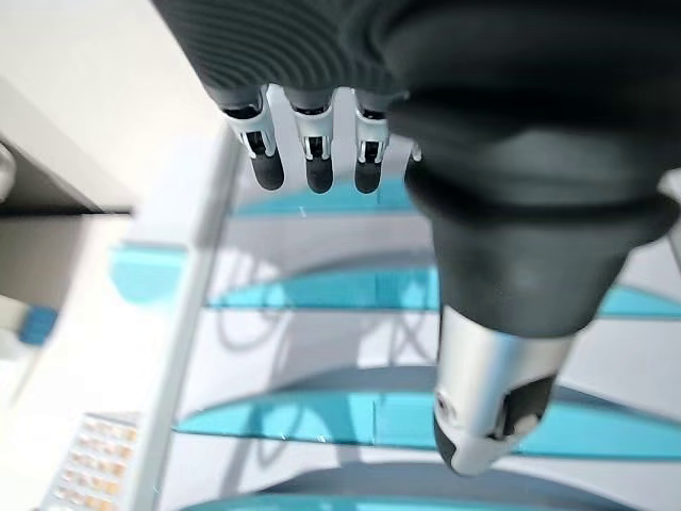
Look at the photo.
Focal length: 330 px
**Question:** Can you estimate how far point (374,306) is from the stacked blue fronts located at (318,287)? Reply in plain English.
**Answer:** The distance is about 51 mm.

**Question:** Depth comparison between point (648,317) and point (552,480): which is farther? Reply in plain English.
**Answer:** Point (648,317) sits farther back.

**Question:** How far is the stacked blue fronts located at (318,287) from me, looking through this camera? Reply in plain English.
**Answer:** Depth: 285 mm.

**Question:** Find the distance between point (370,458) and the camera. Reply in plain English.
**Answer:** It's about 217 mm away.

